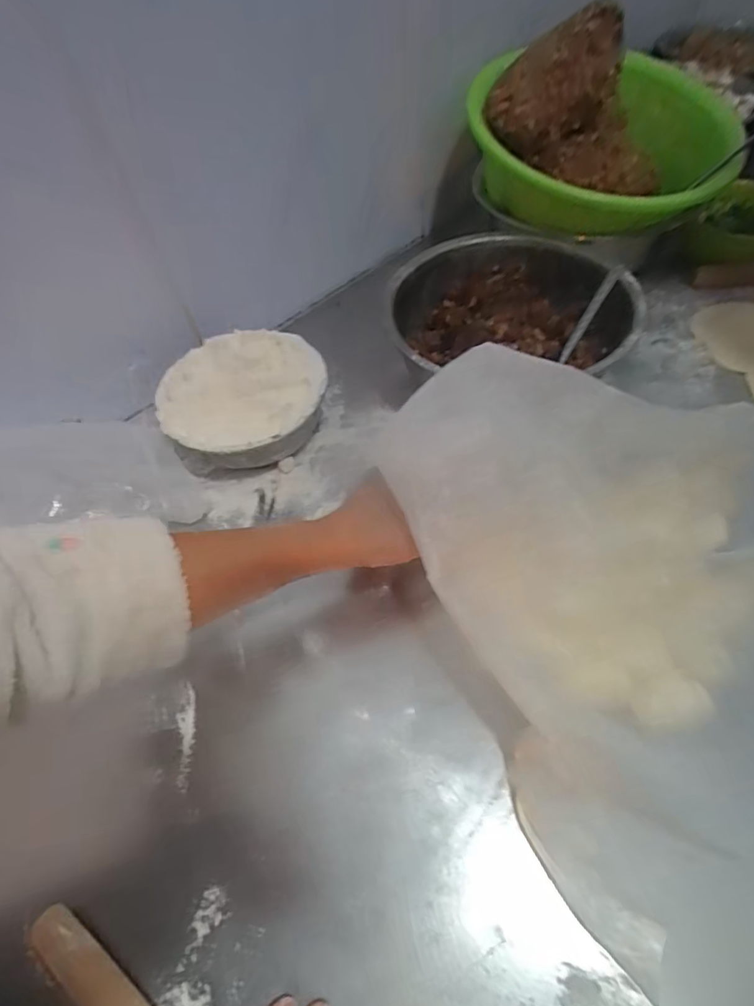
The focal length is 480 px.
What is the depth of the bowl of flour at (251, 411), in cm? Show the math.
Opposite edges: (154, 394), (325, 393)
Actual size ≈ 18.3 cm
Apparent size = sqrt((325 - 154)^2 + (394 - 393)^2) = 171 px
Depth = focal length * actual size / apparent size = 480 * 18.3 / 171 = 51.4 cm
